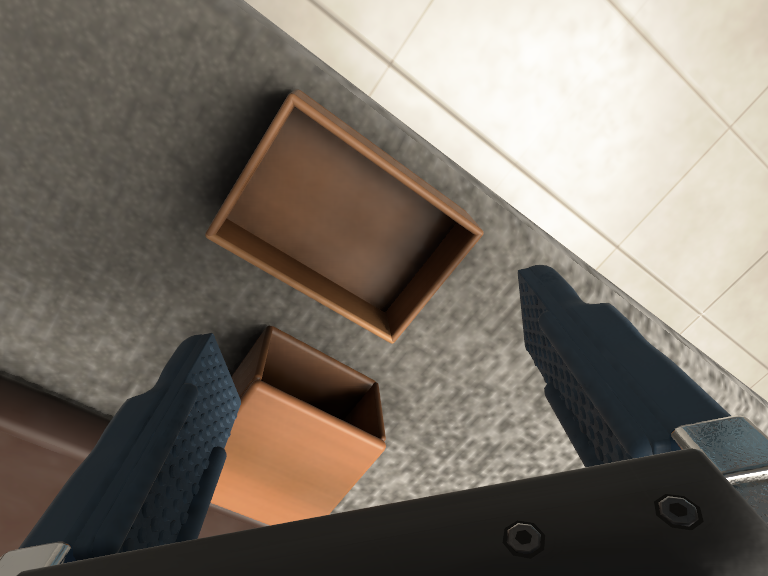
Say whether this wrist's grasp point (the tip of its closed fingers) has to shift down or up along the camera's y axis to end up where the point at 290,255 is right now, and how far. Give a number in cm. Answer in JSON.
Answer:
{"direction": "up", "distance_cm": 2.9}

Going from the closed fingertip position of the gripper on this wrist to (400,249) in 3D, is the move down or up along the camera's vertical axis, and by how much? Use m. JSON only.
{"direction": "up", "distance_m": 0.032}

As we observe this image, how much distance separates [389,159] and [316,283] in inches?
2.09

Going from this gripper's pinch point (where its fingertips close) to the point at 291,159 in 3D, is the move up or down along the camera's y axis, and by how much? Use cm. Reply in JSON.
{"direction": "up", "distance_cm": 6.3}

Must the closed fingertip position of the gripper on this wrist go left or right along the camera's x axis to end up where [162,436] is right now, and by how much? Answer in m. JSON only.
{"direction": "left", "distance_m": 0.046}

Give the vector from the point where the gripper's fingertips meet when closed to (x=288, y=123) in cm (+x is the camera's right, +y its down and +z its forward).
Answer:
(-3.0, -7.4, 1.6)

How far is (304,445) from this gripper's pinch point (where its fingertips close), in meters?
0.061

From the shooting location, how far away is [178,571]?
0.061 m

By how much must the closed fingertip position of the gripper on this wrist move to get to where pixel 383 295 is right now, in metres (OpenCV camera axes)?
(0.004, -0.013, 0.049)

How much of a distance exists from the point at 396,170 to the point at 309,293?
0.176 feet

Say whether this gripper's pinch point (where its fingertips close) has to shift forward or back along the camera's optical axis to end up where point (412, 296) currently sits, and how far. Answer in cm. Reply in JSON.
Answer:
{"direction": "forward", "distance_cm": 3.5}

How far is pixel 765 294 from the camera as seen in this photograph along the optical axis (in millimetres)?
1108

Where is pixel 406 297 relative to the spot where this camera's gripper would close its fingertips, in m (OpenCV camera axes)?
(0.013, -0.012, 0.040)

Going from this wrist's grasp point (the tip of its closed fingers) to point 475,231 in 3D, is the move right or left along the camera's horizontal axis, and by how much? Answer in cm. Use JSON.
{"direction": "right", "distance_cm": 3.6}

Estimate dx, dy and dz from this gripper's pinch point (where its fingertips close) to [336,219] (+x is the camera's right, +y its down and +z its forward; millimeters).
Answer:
(-15, -43, 33)

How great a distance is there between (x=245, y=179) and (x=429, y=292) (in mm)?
76

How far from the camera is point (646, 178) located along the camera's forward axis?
958 millimetres

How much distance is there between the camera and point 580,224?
0.988m

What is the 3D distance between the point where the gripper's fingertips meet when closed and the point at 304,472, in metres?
0.073

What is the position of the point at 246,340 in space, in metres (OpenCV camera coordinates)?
(-0.061, 0.023, 0.212)
